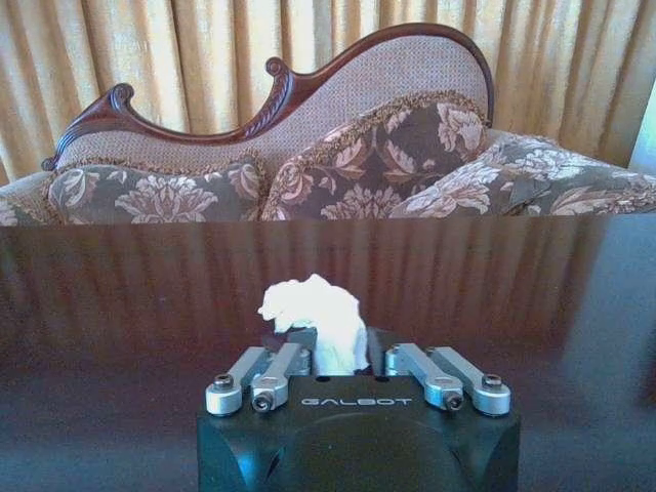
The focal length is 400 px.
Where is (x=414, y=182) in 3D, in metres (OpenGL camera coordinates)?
(0.288, 0.208, -1.273)

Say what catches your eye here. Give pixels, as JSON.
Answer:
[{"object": "white wad", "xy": [318, 320]}]

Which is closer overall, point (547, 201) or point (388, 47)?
point (547, 201)

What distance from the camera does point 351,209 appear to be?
127.4 cm

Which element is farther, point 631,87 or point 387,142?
point 631,87

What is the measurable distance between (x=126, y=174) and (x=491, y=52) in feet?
5.599

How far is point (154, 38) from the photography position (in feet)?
5.974

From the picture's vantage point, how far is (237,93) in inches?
76.23

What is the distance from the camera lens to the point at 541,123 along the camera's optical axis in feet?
6.651

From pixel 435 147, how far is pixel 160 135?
3.256 feet

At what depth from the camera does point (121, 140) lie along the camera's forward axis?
1442mm

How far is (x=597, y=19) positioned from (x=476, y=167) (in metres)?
1.489

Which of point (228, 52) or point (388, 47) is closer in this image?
point (388, 47)

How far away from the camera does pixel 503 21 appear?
6.090 ft

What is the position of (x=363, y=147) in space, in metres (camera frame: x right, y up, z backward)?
(0.125, 0.321, -1.271)

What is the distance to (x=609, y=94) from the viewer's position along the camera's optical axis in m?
2.015

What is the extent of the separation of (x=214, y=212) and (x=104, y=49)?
1.166 m

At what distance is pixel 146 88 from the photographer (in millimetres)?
1931
